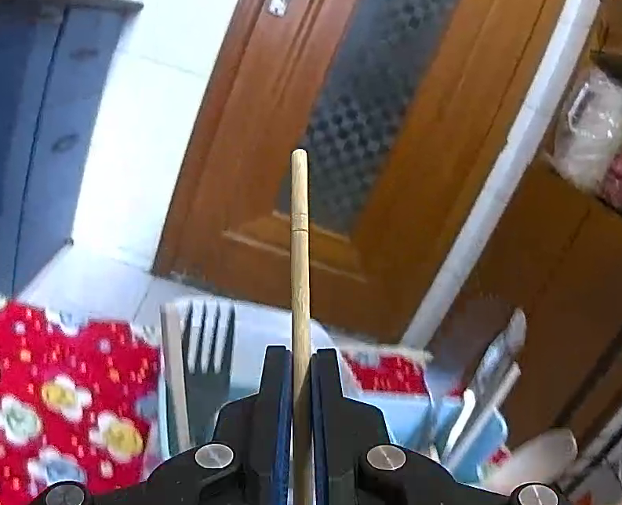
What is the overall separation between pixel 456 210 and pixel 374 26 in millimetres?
607

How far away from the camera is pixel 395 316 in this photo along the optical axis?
1601mm

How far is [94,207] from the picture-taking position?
140.6cm

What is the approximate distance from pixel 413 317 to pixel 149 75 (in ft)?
3.722

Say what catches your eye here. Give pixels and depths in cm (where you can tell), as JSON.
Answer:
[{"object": "thin wooden chopstick", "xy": [298, 248]}, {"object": "holder", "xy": [398, 408], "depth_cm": 24.8}, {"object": "wooden door", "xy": [394, 12], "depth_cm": 121.0}]

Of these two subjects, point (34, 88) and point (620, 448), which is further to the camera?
point (34, 88)

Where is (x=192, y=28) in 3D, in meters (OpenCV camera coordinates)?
(-0.324, -0.610, 1.199)

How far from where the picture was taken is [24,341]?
334 mm

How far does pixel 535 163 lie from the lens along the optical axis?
48.62 inches

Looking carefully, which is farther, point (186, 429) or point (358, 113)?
point (358, 113)

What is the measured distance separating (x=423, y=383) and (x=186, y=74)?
109.2cm

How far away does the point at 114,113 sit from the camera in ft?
4.210

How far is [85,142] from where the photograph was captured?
4.140ft

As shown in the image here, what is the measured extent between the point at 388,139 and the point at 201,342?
1.261 metres

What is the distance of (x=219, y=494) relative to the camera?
0.246 feet

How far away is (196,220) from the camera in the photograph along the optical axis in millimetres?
1441

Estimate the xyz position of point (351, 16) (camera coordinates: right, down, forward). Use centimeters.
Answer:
(11.3, -64.3, 120.9)

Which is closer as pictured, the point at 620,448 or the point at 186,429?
the point at 186,429
